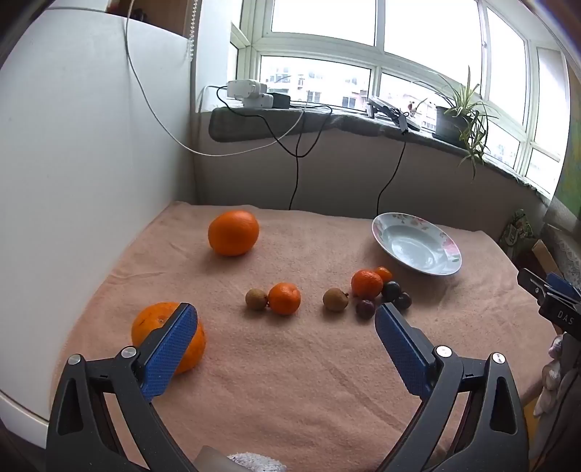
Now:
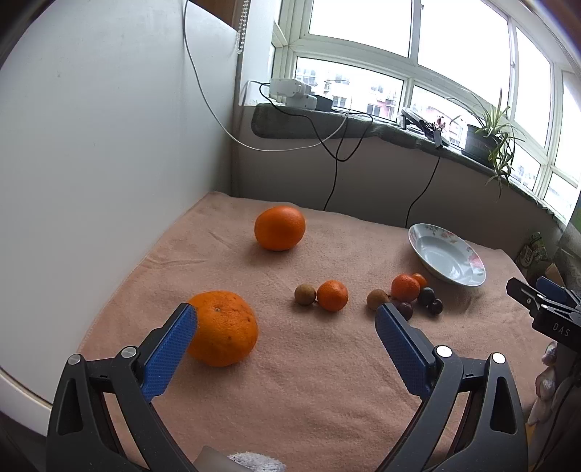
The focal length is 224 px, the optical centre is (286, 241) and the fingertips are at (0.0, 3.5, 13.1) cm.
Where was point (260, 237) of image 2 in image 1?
[213, 244]
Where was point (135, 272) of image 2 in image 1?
[100, 289]
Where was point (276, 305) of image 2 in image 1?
[228, 312]
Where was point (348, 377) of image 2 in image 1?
[301, 383]
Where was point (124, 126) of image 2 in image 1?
[75, 153]
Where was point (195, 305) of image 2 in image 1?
[143, 317]
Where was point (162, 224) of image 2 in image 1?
[124, 240]
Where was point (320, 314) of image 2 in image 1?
[273, 319]
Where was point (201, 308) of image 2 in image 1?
[147, 320]
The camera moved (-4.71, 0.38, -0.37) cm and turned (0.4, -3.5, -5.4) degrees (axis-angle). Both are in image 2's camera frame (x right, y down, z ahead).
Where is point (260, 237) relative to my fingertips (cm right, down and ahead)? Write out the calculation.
Same point in image 1: (213, 244)
Lens distortion: too large to triangulate
Depth ≈ 31.2 cm
Right of the camera = (x − centre x) × depth ÷ focal length = (260 − 286) × 31.2 ÷ 224 = -3.6 cm
Down from the camera = (y − centre y) × depth ÷ focal length = (237 − 241) × 31.2 ÷ 224 = -0.6 cm
Offset = (right, down, depth) − fingertips = (-3.6, -0.6, 31.2) − (0.0, 3.5, 13.1) = (-3.6, -4.1, 18.1) cm
Would the fingertips close on that exact spot? no
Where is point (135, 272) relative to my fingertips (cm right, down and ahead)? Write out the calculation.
Same point in image 1: (100, 289)
Lens distortion: too large to triangulate
Depth ≈ 24.0 cm
Right of the camera ≈ -19.6 cm
Down from the camera ≈ 4.0 cm
Offset = (right, down, depth) − fingertips = (-19.6, 4.0, 24.0) − (0.0, 3.5, 13.1) = (-19.6, 0.5, 10.9) cm
Would the fingertips close on that exact spot? no
